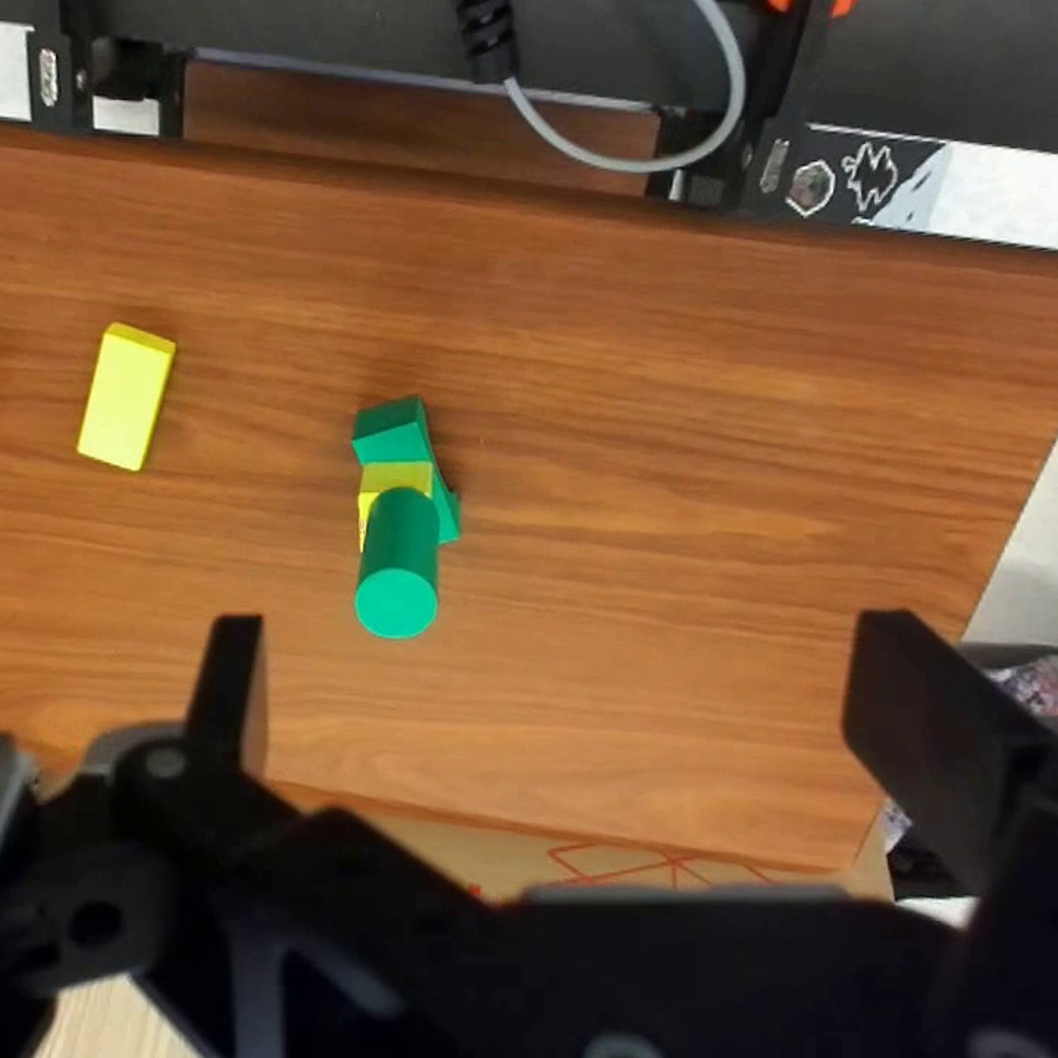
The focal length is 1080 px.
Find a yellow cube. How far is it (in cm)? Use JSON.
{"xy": [135, 354], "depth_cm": 45.7}
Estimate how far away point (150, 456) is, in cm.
49.6
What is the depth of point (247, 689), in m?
0.133
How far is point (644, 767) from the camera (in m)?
0.561
